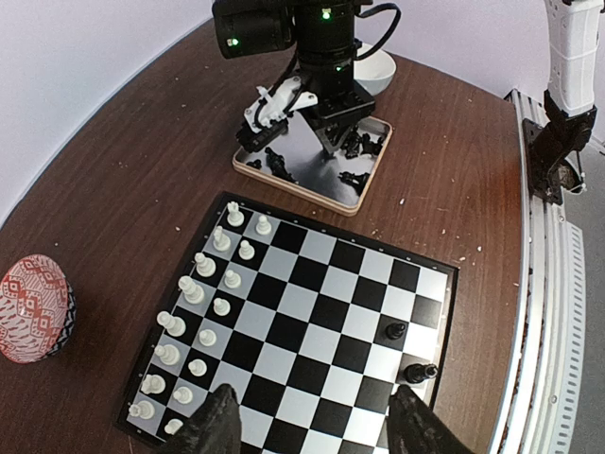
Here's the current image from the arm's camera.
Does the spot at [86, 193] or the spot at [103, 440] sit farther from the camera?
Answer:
spot at [86, 193]
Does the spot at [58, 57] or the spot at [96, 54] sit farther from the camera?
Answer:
spot at [96, 54]
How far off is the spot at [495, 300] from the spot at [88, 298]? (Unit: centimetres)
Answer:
47.6
